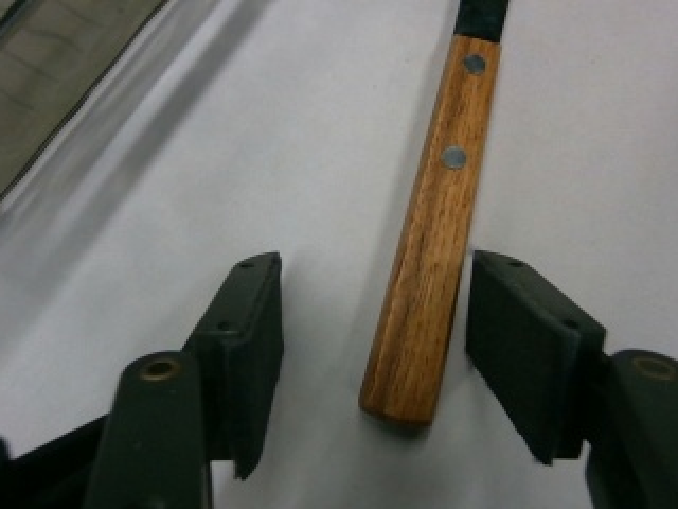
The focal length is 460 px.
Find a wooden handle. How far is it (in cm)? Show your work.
Pixel: (435, 227)
Edges: (410, 201), (471, 216)
Size in the image = √((471 - 410)² + (216 - 201)²) = 63 px
True size ≈ 1.5 cm
Depth = focal length × true size / size in the image = 460 × 1.5 / 63 = 11.0 cm
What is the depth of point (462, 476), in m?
0.10
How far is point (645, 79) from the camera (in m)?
0.13
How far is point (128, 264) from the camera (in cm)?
11.3
